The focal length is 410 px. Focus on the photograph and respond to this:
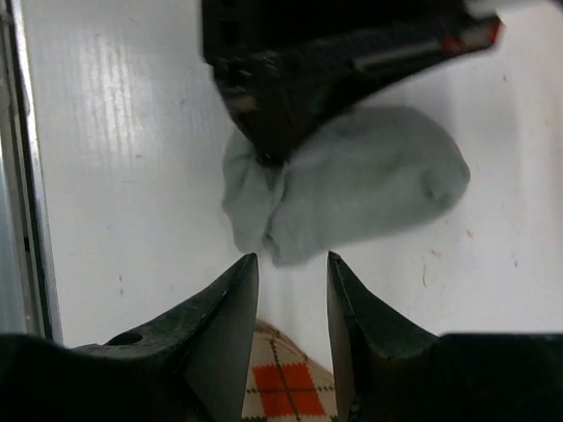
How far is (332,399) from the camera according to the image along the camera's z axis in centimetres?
24.0

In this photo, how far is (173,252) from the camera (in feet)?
0.77

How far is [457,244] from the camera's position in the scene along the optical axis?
0.26 m

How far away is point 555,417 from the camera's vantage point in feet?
0.09

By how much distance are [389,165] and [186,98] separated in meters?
0.13

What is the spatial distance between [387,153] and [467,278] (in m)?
0.10

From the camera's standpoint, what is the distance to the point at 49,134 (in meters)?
0.23

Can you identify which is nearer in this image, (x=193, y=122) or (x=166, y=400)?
(x=166, y=400)

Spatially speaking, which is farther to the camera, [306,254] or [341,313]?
[306,254]

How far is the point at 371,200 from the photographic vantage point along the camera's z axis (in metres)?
0.25

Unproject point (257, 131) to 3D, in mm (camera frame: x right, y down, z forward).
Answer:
(-11, -37, 193)

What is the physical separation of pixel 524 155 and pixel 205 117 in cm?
20.7

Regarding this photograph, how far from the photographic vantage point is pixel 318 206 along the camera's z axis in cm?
24.5

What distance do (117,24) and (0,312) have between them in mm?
166

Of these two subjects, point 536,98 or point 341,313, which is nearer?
point 341,313

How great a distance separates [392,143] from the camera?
24.9 centimetres

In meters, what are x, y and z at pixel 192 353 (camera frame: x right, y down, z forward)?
(-0.016, 0.025, 0.073)

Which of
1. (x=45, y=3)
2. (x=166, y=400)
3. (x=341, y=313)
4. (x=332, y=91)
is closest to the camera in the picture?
(x=166, y=400)

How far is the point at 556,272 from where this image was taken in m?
0.27

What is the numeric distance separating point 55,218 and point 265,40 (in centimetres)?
16.2

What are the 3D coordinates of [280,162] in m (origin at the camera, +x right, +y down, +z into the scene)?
(0.000, -0.027, 0.228)

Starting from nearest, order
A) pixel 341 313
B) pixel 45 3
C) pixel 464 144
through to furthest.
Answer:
pixel 341 313 → pixel 45 3 → pixel 464 144

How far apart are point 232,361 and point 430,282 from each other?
0.604 feet
